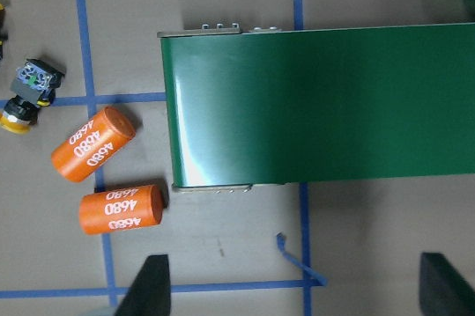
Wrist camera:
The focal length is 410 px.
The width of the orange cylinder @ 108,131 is 1.7 in.
